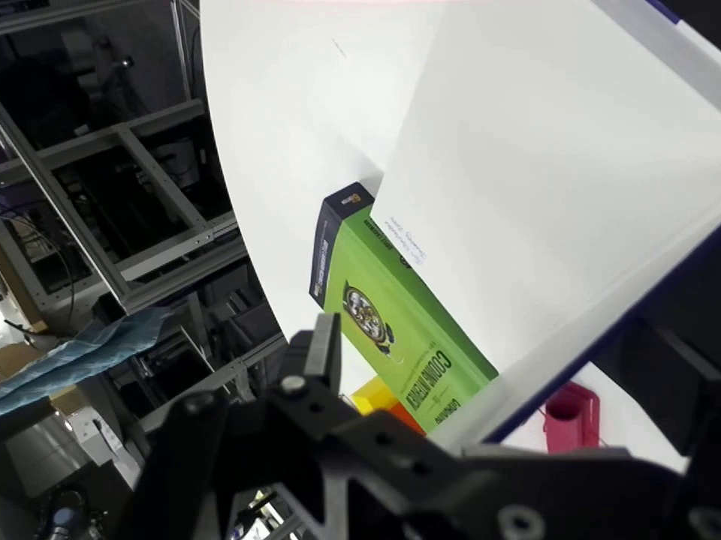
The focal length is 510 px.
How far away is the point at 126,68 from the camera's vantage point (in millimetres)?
3387

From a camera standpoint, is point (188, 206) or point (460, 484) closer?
point (460, 484)

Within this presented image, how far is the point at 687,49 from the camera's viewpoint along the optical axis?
0.703 feet

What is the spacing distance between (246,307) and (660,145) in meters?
3.563

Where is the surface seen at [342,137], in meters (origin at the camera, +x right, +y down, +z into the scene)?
(-0.016, -0.127, 0.492)

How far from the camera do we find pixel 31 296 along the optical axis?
2.017 m

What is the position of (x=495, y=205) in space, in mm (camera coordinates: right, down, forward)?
(85, -40, 321)

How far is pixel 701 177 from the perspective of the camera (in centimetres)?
21.5

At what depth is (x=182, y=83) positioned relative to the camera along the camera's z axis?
2776mm

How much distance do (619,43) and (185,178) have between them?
3071 mm

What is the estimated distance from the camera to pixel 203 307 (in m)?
3.553

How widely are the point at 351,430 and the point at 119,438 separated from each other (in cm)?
329.0

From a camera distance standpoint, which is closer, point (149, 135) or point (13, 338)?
point (13, 338)

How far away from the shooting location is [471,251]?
1.193ft

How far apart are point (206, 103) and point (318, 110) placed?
248.3cm

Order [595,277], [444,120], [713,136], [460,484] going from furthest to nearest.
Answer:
1. [444,120]
2. [595,277]
3. [713,136]
4. [460,484]

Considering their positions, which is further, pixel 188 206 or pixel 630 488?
pixel 188 206

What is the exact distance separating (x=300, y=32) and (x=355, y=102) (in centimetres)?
8.5

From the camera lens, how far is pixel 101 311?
2.106 meters

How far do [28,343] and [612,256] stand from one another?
237.3 centimetres

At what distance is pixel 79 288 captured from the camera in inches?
78.61

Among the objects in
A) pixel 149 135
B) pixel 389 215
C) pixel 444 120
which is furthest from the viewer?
pixel 149 135

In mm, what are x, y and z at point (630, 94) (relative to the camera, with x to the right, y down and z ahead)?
(120, -78, 224)
